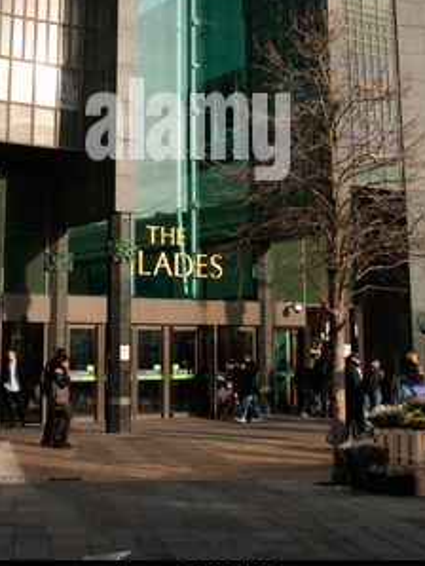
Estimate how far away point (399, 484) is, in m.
11.38
